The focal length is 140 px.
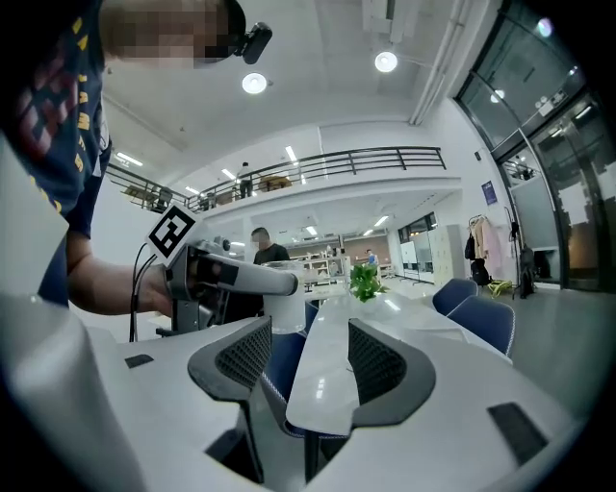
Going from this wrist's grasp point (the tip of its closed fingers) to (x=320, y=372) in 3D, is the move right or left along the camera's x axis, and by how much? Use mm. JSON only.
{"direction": "right", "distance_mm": 42}

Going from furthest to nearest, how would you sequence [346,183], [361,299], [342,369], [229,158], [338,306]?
[229,158] > [346,183] > [338,306] > [361,299] > [342,369]

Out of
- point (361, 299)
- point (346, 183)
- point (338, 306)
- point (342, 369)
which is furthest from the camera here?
point (346, 183)

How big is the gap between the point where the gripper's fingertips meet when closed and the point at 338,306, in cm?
108.3

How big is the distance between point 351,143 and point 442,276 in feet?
14.537

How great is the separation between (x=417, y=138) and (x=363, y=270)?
482.6 centimetres

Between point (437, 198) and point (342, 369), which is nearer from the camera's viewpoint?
point (342, 369)

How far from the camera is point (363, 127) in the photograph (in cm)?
331.6

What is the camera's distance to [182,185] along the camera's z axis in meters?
5.408

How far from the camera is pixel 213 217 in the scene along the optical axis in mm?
3469

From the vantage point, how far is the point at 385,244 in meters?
6.606

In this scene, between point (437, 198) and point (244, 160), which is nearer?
point (437, 198)

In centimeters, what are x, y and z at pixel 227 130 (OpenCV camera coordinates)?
(-251.6, -363.8, 340.9)

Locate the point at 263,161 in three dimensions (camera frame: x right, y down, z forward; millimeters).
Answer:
(-1928, -3616, 5453)

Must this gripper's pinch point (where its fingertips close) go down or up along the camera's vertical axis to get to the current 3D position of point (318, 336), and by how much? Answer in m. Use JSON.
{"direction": "down", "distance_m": 0.374}

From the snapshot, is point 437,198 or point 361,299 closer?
point 361,299

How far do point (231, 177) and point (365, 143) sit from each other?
580.0cm

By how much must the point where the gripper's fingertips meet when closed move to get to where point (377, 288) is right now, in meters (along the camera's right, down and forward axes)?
(0.422, 0.197, 0.705)

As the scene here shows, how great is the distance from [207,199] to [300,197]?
9.922 feet

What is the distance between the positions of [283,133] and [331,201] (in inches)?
107.19

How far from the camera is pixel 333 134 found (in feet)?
11.359

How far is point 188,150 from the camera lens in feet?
11.996

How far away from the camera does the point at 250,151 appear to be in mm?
4793

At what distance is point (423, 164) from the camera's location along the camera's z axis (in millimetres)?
2867

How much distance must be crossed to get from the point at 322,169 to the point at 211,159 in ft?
12.915

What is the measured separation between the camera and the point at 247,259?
10.605ft

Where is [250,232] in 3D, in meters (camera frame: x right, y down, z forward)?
(-1.364, -0.362, 3.251)
